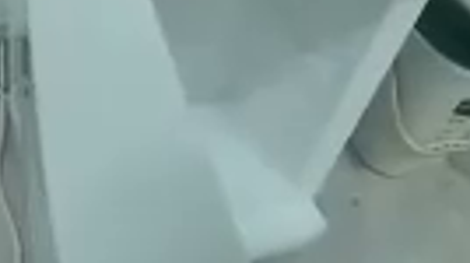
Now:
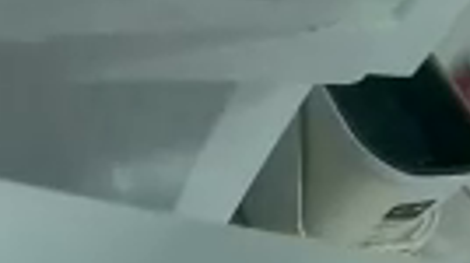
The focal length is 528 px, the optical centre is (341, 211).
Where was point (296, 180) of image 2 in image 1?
[394, 78]
